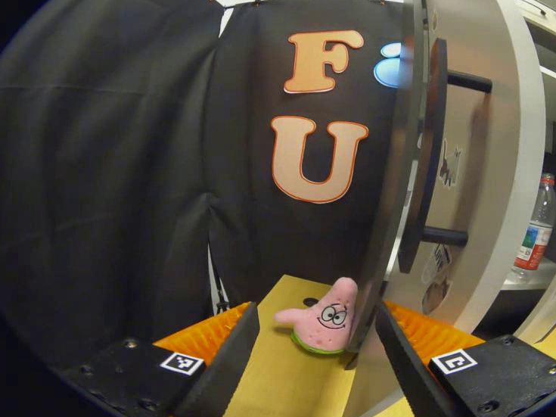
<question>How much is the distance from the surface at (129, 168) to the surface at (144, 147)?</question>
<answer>80 mm.</answer>
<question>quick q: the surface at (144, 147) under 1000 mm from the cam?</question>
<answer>Yes.</answer>
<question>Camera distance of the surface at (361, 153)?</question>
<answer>714 mm.</answer>
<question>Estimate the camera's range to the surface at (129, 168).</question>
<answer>587 mm.</answer>
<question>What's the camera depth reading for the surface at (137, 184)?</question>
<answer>618 mm.</answer>
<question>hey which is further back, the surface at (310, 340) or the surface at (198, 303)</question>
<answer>The surface at (198, 303).</answer>
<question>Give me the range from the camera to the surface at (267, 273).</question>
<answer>989 mm.</answer>
